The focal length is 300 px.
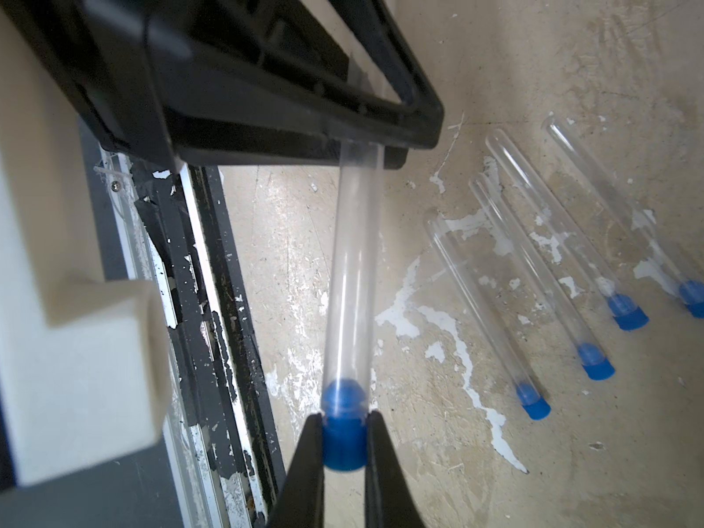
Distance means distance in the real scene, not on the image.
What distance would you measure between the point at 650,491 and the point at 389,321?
21.6cm

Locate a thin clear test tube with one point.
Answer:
(353, 273)

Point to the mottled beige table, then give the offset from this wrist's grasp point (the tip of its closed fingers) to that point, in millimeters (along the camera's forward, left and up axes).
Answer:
(604, 433), offset (132, -190, -67)

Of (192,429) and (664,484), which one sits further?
(192,429)

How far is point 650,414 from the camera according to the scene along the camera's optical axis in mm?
222

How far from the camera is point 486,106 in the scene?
9.10 inches

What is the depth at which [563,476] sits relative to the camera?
232mm

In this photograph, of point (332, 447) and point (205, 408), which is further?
point (205, 408)

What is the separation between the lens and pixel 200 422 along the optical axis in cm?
28.1

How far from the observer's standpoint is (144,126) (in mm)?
76

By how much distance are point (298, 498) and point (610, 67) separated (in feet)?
1.00

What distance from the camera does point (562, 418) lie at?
23.1 cm

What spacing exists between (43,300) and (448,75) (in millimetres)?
268

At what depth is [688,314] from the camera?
216 mm

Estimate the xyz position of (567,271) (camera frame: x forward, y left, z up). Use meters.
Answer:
(0.227, -0.160, -0.005)

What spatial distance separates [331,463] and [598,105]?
0.28 m

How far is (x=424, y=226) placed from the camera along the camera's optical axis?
0.24 metres

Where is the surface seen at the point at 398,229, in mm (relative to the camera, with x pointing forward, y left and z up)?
(245, -38, 27)

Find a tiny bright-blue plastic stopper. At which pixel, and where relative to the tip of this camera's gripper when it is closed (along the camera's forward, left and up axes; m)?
(344, 453), offset (-0.012, -0.001, 0.001)

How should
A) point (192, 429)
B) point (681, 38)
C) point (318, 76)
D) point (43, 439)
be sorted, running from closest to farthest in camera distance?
1. point (43, 439)
2. point (318, 76)
3. point (681, 38)
4. point (192, 429)
